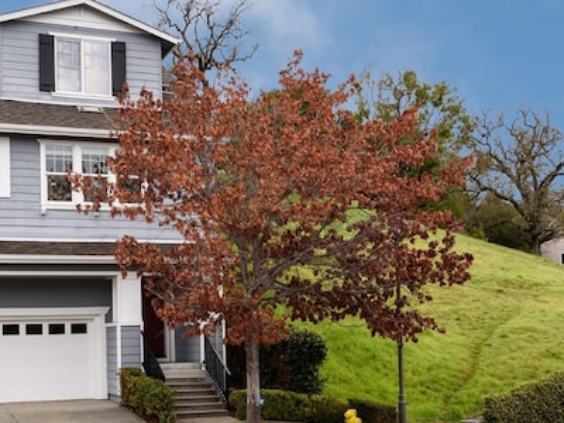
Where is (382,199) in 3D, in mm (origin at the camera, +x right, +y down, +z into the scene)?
(1950, -231, 17230)

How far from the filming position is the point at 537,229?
62059 millimetres

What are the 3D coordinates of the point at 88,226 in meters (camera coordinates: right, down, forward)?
(-4.84, 0.37, 21.88)

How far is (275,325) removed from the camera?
1701cm

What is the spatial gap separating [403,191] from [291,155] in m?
2.31

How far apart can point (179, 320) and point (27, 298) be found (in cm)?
668

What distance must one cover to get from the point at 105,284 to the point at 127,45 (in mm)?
6515

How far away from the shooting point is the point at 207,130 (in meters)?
16.8

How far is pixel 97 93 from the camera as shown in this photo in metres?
23.4

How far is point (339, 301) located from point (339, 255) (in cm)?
102

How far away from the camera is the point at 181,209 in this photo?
663 inches

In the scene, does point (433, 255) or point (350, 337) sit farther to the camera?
point (350, 337)

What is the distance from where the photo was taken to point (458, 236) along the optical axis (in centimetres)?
4921

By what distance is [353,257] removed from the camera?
58.1 ft

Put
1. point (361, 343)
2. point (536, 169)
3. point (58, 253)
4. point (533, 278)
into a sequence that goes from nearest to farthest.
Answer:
point (58, 253) < point (361, 343) < point (533, 278) < point (536, 169)

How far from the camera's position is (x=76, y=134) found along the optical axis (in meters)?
21.6

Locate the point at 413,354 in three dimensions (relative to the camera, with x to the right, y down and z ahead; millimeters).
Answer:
(3877, 4214, 26114)

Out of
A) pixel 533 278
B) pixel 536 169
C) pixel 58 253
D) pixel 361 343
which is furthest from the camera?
pixel 536 169

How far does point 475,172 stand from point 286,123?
1908 inches

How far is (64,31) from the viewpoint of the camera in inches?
913

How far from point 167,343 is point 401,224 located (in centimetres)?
904

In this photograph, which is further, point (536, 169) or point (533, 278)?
point (536, 169)

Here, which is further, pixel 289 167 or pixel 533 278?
pixel 533 278
